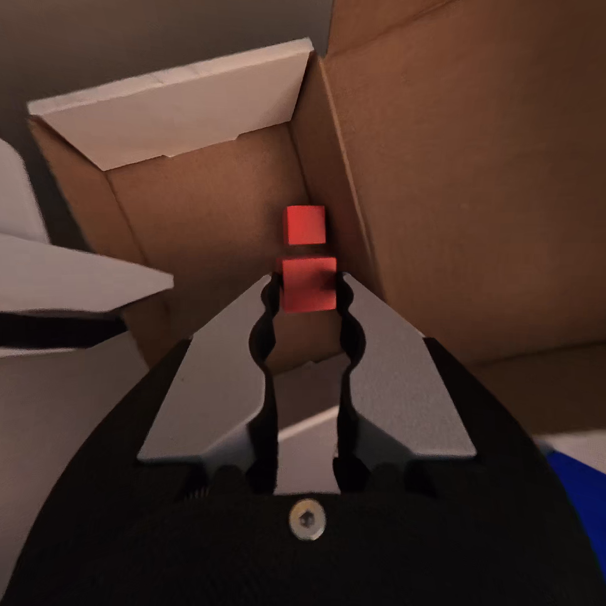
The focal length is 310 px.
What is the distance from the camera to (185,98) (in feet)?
0.397

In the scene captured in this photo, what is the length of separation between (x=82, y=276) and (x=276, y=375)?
12.2 cm

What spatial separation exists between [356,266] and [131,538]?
0.131 m

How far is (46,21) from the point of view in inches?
5.68

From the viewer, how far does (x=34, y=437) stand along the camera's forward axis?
17.2 cm

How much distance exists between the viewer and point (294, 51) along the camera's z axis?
11.8 centimetres

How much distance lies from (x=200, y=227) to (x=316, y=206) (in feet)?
0.214

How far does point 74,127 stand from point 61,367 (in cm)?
12.1

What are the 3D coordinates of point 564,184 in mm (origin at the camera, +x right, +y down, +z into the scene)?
(101, -46, 116)

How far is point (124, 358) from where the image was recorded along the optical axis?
0.578 ft

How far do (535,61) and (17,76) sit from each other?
0.709 ft

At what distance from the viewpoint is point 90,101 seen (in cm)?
10.6

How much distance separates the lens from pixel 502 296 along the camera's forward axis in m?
0.134

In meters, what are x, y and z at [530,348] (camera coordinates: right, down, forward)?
(0.103, 0.020, 0.137)

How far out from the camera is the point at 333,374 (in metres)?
0.180

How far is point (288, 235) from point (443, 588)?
0.146 metres

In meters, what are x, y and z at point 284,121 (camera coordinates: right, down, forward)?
(-0.010, -0.099, 0.170)

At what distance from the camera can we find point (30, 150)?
0.495ft
